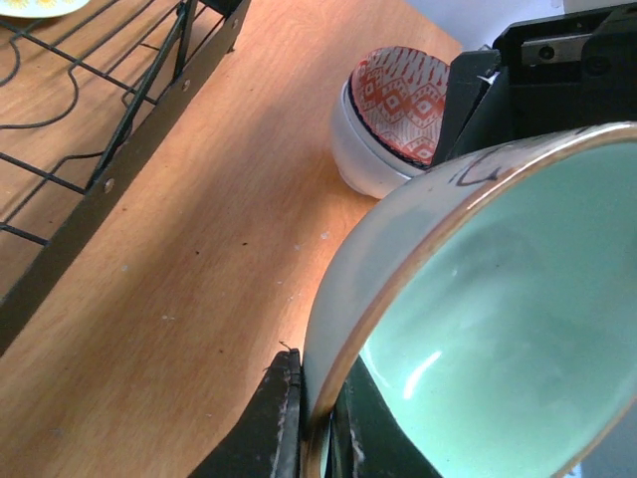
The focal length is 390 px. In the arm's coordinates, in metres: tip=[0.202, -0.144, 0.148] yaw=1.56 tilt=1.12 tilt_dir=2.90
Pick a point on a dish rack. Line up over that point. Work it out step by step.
Dish rack: at (131, 62)
Where the gripper would land: (199, 442)
Gap right in the picture ≈ -0.106 m
Gap up in the picture ≈ 0.262 m
Picture right, in the arm's axes = (cos(yaw), sin(yaw)) = (cos(1.56), sin(1.56)) = (0.011, 1.000)
Picture up, in the arm's axes = (-sin(yaw), cos(yaw)) = (-1.000, 0.011)
Move = gap right · picture right + gap up · picture up = -0.106 · (0.011, 1.000) + 0.262 · (-1.000, 0.011) = (-0.263, -0.103) m
Target = tip + move = (0.202, -0.144) + (-0.263, -0.103) = (-0.061, -0.247) m
Distance to move = √((-0.263)² + (-0.103)²) = 0.282 m
Already lined up (within 0.02 m)? 0.282 ≥ 0.02, so no
